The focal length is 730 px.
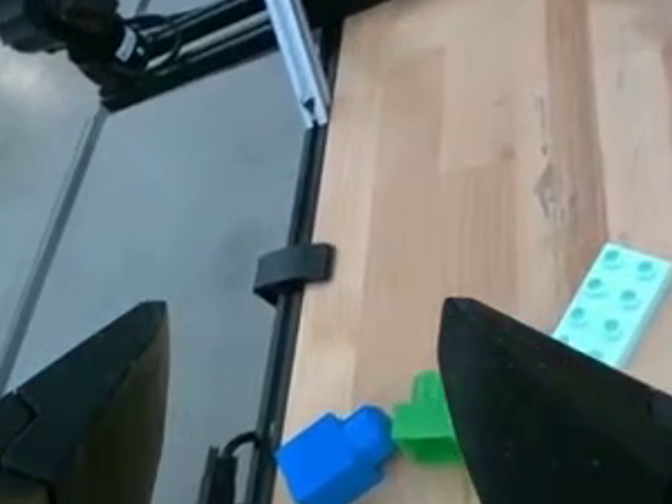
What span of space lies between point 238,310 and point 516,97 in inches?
50.82

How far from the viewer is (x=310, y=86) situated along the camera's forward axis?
53.8 centimetres

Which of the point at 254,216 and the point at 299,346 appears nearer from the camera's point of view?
the point at 299,346

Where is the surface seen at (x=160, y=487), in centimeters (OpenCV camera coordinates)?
(-38.3, 50.7, 155.6)

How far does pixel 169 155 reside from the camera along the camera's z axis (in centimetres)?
215.2

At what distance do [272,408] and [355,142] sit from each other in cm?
19.3

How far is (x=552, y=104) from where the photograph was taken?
1.449 ft

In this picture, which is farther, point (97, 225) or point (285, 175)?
point (97, 225)

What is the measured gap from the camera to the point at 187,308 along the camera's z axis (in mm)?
1779

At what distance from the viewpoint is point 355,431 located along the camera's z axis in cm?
37.5

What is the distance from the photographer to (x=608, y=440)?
0.230 ft

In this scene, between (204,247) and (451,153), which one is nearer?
(451,153)

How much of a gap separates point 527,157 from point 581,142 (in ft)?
0.097

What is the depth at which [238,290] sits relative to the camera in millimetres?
1715

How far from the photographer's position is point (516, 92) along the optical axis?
18.09 inches

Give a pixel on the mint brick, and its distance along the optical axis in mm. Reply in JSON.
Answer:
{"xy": [614, 301], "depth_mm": 356}

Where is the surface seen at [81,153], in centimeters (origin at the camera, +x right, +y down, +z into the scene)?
(-89.5, -34.4, 243.5)

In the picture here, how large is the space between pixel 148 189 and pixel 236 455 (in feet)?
5.905
